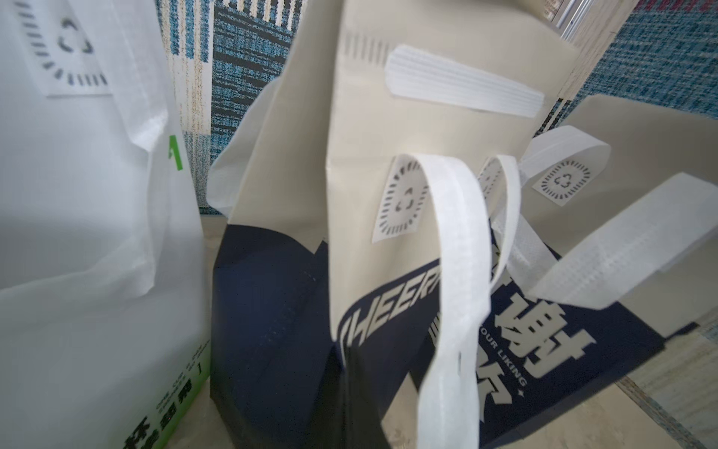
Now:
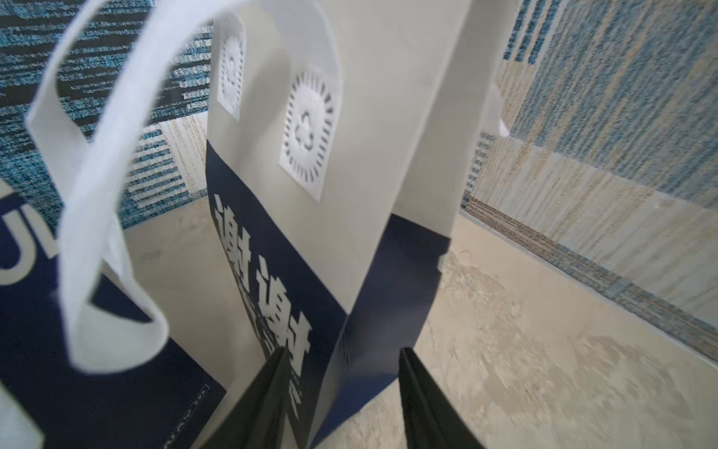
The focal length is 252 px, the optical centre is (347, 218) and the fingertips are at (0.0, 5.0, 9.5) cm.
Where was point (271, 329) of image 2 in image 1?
[508, 338]
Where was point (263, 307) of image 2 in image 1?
[505, 319]
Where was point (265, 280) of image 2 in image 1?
[527, 301]
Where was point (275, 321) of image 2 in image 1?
[524, 332]
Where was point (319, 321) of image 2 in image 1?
[611, 339]
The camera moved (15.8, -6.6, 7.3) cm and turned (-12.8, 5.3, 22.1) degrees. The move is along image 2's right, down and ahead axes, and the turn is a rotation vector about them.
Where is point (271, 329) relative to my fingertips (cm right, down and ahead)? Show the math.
In image 1: (508, 338)
Lens distortion: small
Without the rotation = (508, 338) rotated by (12.8, -5.3, -22.1) degrees = (490, 215)
Disparity in x = 490 - 271 = 219 px
Pixels from centre = 490 - 347 = 143 px
Depth = (focal length * move right - pixels from centre * move ahead) / disparity = (252 * 15.8 - 143 * 7.3) / 219 = (3981.6 - 1043.9) / 219 = 2937.7 / 219 = 13.4 cm
Right of the camera ~ -4.0 cm
Down from the camera ~ 5.5 cm
Offset = (right, down, depth) - fingertips = (-4.0, 5.5, 13.4) - (0.0, 5.0, 9.5) = (-4.0, 0.5, 3.9) cm
Is that point where the fingertips would close? no
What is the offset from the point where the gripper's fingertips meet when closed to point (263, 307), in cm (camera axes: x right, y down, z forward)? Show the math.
In image 1: (505, 319)
Lens distortion: small
Without the rotation = (505, 319) rotated by (12.8, -5.3, -22.1) degrees = (483, 200)
Disparity in x = 483 - 263 = 220 px
Pixels from centre = 483 - 347 = 136 px
Depth = (focal length * move right - pixels from centre * move ahead) / disparity = (252 * 15.8 - 136 * 7.3) / 220 = (3981.6 - 992.8) / 220 = 2988.8 / 220 = 13.6 cm
Right of the camera ~ -4.5 cm
Down from the camera ~ 4.5 cm
Offset = (right, down, depth) - fingertips = (-4.5, 4.5, 13.6) - (0.0, 5.0, 9.5) = (-4.5, -0.5, 4.1) cm
Is that point where the fingertips would close? no
